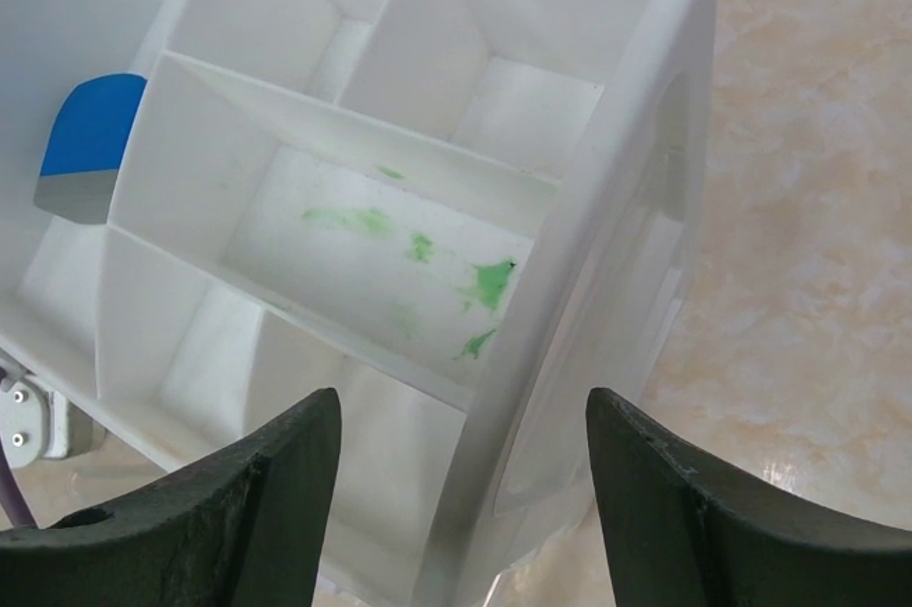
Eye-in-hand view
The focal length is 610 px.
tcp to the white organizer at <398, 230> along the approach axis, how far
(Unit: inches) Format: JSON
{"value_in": 2.5}
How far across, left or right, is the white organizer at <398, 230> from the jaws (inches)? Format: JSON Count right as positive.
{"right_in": -0.8}
